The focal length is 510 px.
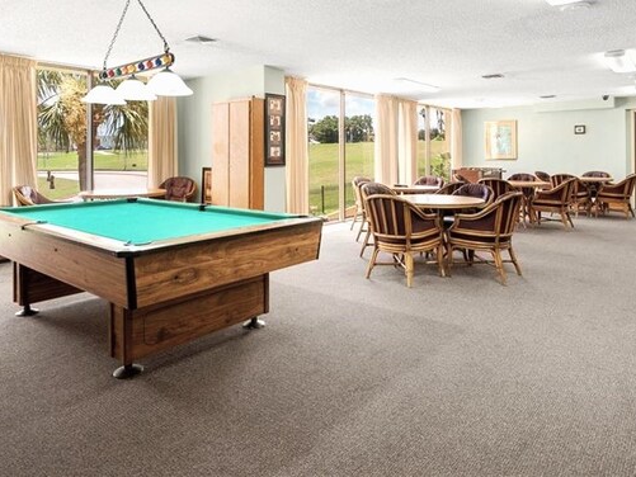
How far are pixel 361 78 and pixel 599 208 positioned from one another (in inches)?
239

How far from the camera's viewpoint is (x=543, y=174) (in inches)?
465

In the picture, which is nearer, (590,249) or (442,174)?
(590,249)

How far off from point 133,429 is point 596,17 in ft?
17.7

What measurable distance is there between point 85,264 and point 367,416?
5.22 feet

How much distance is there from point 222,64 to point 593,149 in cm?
961

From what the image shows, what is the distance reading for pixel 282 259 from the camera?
314cm

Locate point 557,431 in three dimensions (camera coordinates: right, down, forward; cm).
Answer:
(105, 85, 227)

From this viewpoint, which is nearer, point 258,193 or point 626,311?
point 626,311

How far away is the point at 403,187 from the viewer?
864cm

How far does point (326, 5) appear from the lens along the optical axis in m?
4.55

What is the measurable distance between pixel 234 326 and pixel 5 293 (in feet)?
7.90

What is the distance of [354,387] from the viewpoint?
270cm

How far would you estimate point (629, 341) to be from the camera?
342cm

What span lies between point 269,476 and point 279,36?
4819mm

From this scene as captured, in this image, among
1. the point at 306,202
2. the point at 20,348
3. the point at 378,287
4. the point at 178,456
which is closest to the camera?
the point at 178,456

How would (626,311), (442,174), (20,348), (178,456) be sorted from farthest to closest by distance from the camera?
(442,174) → (626,311) → (20,348) → (178,456)

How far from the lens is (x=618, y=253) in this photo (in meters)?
6.64

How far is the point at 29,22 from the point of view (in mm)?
4808

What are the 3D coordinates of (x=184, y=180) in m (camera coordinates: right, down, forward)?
(-2.08, -0.90, 7.88)

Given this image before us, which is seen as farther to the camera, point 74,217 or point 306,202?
point 306,202

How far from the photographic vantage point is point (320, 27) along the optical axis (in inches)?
207

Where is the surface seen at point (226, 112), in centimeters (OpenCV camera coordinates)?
(-133, -183, 734)
